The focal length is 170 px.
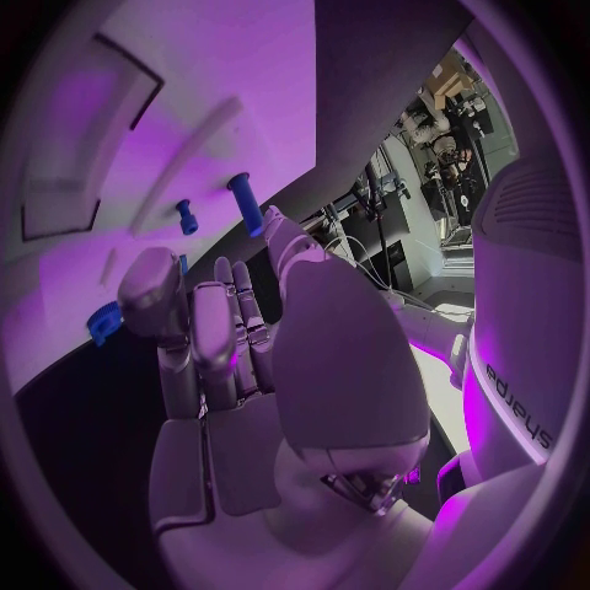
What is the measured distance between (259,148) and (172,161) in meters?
0.065

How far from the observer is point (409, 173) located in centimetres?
214.7

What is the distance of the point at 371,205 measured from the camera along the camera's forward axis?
0.697 m

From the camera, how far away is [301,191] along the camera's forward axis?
290mm

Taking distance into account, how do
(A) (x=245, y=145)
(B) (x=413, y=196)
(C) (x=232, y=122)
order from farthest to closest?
(B) (x=413, y=196), (A) (x=245, y=145), (C) (x=232, y=122)

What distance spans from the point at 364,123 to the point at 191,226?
21.7 centimetres

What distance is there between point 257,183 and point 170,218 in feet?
0.295

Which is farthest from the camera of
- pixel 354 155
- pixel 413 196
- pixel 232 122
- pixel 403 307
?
pixel 413 196

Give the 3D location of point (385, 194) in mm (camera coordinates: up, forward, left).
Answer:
(695, 1204, -825)

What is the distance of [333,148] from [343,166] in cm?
10.7

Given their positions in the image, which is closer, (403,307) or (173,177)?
(173,177)

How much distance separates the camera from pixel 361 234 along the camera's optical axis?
1.400 metres

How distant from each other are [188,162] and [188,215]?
0.115 feet

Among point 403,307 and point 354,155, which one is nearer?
point 354,155

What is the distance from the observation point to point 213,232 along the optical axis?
0.199m

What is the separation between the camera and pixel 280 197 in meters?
0.255

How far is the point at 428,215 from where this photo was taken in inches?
88.88

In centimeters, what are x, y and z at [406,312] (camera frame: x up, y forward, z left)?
(-4.0, 39.4, -32.1)

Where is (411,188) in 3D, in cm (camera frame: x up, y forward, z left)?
(148.9, 222.6, -211.6)

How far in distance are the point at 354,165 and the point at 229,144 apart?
1.032 feet

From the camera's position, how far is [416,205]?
7.530 ft

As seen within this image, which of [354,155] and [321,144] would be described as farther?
[354,155]

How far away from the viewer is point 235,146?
0.088 m
